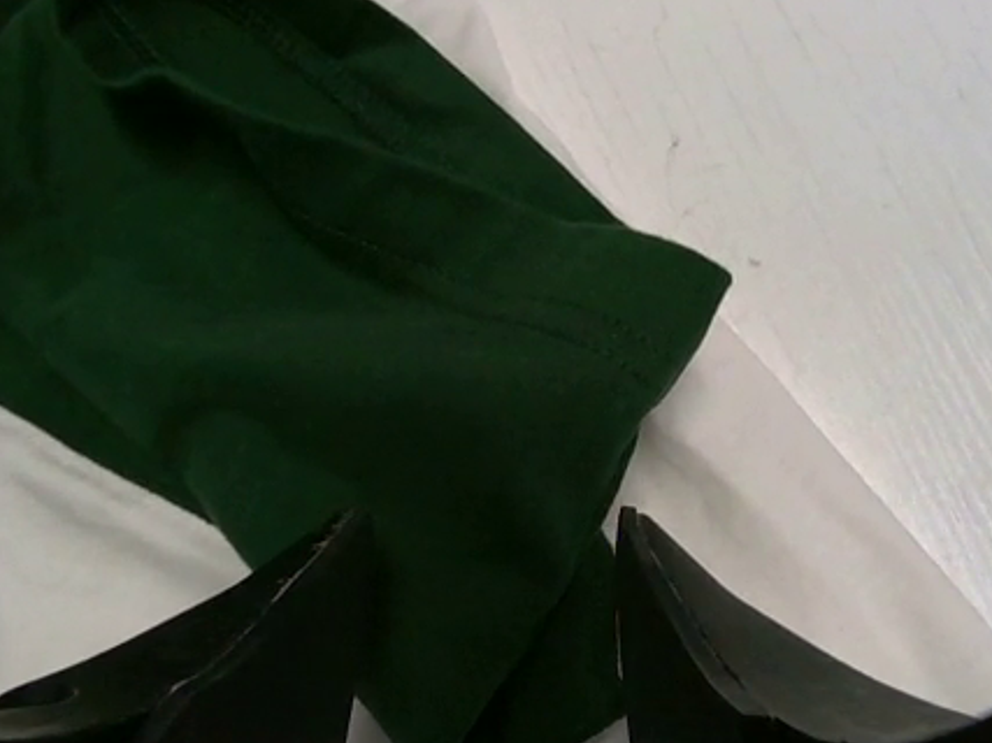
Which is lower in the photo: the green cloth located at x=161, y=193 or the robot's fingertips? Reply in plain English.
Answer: In the photo, the robot's fingertips appear lower than the green cloth located at x=161, y=193.
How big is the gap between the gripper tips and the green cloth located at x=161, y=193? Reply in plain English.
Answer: Straight-line range from the fingertips to the green cloth: 116 mm.
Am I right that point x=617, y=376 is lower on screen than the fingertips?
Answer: No.
